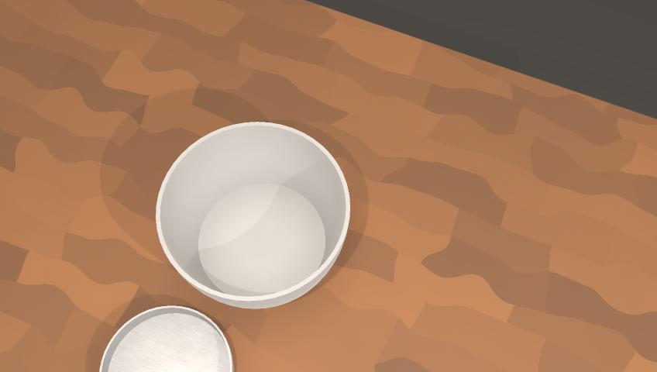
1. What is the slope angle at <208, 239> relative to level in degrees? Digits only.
0
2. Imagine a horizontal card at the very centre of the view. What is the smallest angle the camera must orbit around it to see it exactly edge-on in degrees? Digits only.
65
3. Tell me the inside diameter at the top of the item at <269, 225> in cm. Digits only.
15.4
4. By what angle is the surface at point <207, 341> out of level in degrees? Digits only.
0
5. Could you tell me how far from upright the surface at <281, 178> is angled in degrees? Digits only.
20
